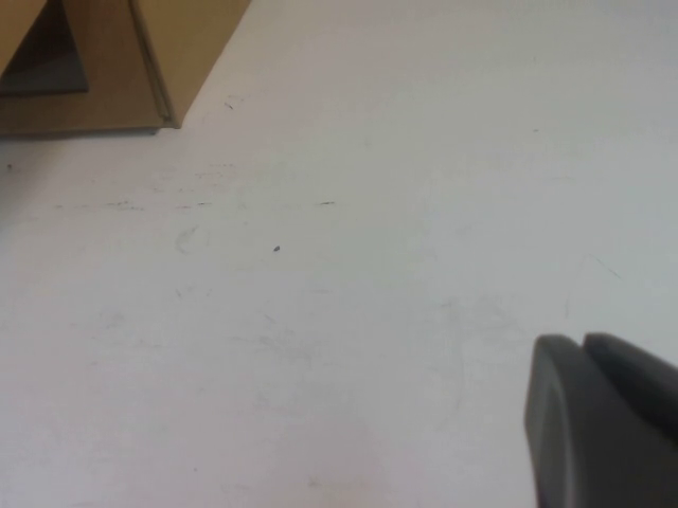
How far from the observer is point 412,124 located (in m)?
0.445

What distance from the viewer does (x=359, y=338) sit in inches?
11.94

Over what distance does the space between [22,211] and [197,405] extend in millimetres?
221

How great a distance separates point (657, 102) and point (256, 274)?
29.1 cm

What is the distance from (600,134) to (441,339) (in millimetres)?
199

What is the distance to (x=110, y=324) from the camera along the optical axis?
332 mm

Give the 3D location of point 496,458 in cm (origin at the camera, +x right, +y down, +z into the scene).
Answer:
(6.4, 7.6, 24.8)

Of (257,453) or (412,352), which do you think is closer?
(257,453)

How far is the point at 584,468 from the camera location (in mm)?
77

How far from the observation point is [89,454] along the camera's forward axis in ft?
0.895

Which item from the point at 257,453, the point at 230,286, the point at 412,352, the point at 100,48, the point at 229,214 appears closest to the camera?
the point at 257,453

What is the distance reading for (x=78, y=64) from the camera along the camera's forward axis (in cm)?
45.2

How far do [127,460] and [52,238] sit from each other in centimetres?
18.2

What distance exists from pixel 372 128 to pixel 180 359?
8.78 inches

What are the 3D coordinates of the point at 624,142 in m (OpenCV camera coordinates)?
(0.181, -0.073, 0.397)

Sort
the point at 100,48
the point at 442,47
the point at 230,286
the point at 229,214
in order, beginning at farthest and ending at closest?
the point at 442,47, the point at 100,48, the point at 229,214, the point at 230,286

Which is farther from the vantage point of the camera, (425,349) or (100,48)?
(100,48)

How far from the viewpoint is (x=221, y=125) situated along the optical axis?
478 mm

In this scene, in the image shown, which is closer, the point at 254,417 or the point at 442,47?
the point at 254,417

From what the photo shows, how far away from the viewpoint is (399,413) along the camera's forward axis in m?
0.269

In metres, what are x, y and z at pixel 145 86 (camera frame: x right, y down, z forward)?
(-0.130, -0.124, 0.454)

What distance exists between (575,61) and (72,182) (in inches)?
14.78

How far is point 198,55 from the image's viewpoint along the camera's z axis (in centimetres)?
52.0
